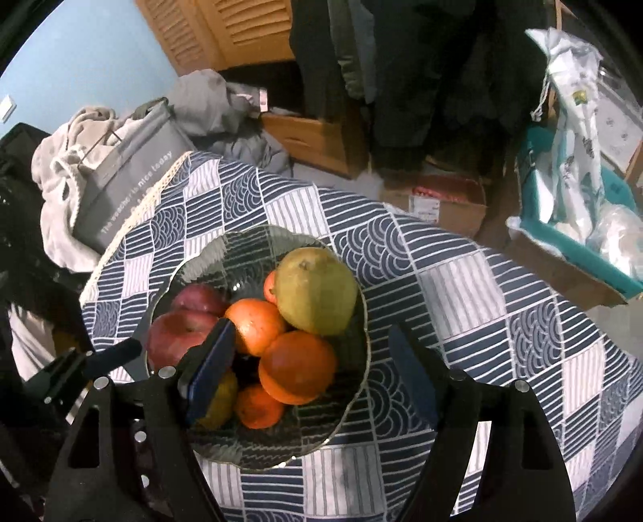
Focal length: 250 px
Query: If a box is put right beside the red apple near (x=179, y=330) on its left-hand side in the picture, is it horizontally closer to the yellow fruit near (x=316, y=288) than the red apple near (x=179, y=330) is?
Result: no
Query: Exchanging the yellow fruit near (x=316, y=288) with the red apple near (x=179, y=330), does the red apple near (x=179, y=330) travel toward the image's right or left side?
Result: right
